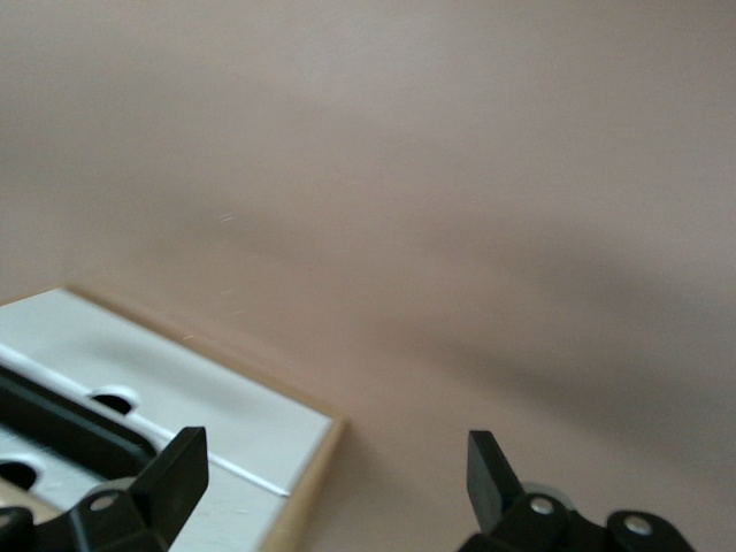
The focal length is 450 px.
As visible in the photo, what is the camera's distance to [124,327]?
44.4cm

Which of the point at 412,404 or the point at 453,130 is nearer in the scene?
the point at 453,130

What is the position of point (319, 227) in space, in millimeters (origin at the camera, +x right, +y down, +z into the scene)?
(-44, -43, 381)

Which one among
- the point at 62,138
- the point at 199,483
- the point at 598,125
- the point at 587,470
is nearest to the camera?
the point at 199,483

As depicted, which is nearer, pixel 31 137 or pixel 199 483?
pixel 199 483

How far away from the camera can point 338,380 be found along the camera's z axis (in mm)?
420

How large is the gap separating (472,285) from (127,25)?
363 mm

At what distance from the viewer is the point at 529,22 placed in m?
0.300

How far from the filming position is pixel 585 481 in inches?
15.23

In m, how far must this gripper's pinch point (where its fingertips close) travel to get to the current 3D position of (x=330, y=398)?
0.272

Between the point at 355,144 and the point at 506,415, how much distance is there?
0.866 ft

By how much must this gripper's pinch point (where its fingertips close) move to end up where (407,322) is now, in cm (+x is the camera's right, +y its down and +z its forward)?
(4.3, -2.1, 22.2)

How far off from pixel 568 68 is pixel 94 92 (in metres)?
0.397

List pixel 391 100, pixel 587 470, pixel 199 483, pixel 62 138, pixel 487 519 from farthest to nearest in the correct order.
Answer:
1. pixel 62 138
2. pixel 587 470
3. pixel 391 100
4. pixel 199 483
5. pixel 487 519

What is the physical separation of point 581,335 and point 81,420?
37.6 cm

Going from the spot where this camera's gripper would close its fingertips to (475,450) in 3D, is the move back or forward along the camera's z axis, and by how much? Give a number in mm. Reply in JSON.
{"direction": "back", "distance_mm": 29}

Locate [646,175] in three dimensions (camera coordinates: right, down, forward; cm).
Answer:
(19.3, -7.2, 30.8)

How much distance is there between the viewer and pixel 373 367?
407 millimetres

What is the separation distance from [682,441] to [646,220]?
0.186m

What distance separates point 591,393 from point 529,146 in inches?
8.11

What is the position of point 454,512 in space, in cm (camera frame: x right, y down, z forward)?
(8.2, 22.8, 43.0)

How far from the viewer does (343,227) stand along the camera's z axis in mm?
376

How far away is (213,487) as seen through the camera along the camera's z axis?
0.314m

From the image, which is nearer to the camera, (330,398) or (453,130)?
(453,130)

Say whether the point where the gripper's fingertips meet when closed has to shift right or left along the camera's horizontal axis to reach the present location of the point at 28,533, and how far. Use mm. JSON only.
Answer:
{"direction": "left", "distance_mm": 66}

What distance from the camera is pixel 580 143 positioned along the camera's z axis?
313 mm

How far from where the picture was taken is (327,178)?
36.7 centimetres
